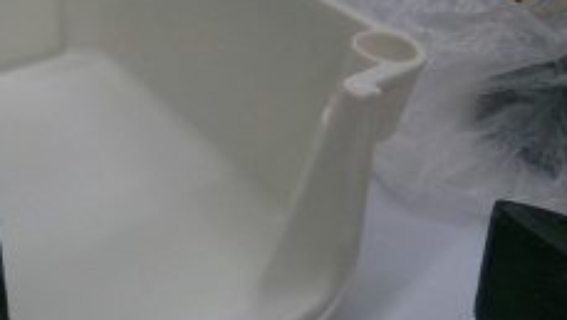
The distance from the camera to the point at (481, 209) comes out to 22 centimetres.
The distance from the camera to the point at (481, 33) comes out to 21 centimetres.
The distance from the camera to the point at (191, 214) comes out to 20 centimetres.
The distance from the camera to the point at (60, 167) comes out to 20 centimetres.
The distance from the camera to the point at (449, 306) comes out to 19 centimetres.
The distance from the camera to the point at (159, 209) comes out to 20 centimetres.
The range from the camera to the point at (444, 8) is 21 centimetres.
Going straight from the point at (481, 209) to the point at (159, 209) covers 12 centimetres.
